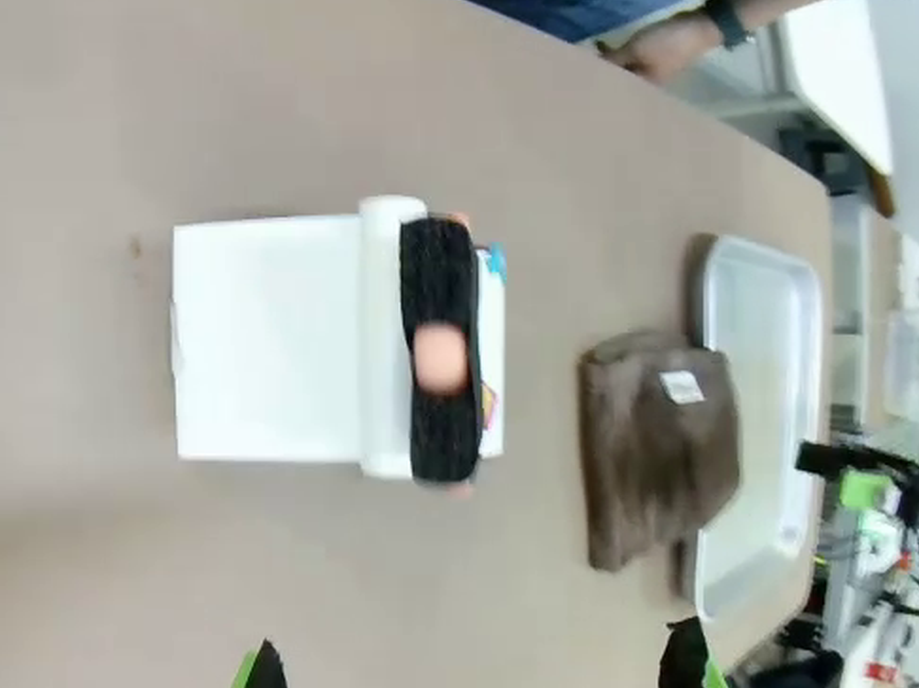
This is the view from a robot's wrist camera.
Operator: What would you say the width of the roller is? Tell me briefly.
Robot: 0.8 inches, roughly.
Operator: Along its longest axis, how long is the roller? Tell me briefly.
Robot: 3.1 inches, roughly.
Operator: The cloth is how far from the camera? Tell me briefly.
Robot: Roughly 19.5 inches from the viewpoint.
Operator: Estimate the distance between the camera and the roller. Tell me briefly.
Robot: Close to 7.8 inches.
